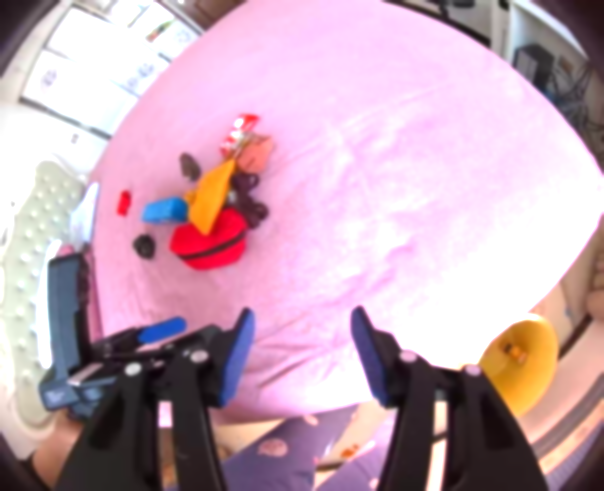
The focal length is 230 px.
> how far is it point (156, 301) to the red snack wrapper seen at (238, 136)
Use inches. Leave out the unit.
17.3
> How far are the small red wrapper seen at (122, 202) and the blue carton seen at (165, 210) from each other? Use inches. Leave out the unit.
16.2
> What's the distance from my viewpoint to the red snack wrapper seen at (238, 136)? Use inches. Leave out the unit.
16.1
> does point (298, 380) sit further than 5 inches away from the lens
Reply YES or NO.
YES
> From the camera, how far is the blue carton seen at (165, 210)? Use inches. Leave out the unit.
17.5
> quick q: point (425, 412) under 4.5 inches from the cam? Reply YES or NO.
YES
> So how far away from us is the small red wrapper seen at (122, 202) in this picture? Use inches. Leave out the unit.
25.5
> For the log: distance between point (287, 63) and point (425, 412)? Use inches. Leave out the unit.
24.5
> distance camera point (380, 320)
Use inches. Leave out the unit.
10.1
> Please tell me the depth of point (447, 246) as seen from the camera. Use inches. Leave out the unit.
9.1
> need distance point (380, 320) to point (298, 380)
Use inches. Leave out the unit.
5.5
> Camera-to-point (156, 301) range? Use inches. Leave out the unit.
19.6
